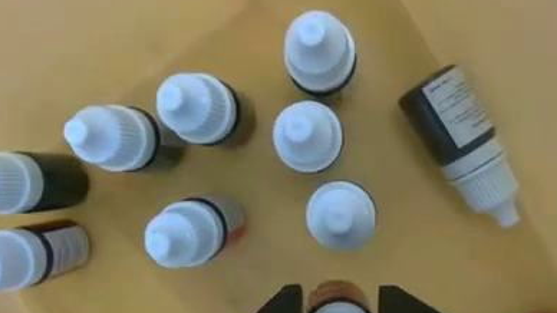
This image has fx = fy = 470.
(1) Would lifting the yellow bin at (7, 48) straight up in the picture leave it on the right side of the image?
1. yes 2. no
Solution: 2
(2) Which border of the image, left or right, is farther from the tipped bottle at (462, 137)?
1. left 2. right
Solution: 1
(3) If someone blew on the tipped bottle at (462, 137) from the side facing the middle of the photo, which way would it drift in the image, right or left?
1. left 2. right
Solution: 2
